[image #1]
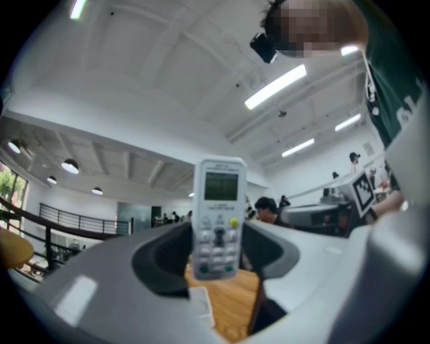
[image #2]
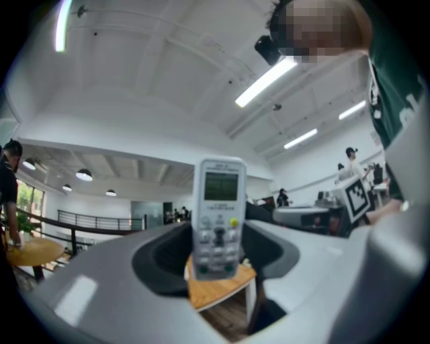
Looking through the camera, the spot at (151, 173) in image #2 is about 5.52 m away.
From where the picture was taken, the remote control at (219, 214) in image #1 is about 0.09 m away.
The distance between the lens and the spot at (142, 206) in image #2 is 6.12 m.
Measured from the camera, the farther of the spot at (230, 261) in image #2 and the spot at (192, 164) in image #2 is the spot at (192, 164) in image #2.
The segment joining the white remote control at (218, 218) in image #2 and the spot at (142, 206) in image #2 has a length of 8.37 m.
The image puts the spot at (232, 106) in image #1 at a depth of 2.39 m.
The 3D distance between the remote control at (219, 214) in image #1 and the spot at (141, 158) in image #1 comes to 5.13 m.
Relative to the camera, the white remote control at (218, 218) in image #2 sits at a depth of 0.09 m.
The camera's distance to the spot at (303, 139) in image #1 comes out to 3.33 m.
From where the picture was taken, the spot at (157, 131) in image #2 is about 1.79 m away.
